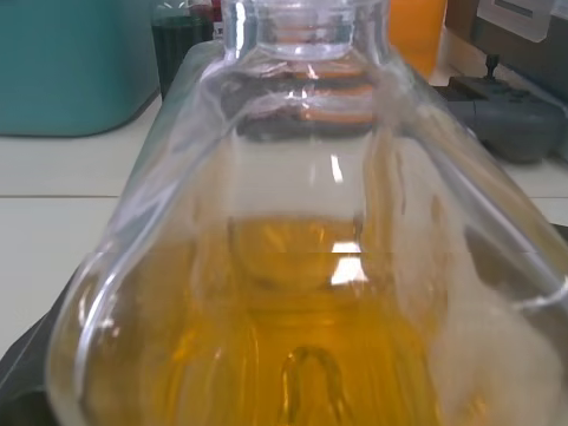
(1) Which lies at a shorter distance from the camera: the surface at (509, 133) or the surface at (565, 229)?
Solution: surface at (565, 229)
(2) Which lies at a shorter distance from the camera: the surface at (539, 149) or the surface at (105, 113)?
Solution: surface at (539, 149)
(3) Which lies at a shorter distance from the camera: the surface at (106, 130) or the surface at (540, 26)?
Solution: surface at (540, 26)
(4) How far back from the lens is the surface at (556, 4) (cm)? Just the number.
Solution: 27.6
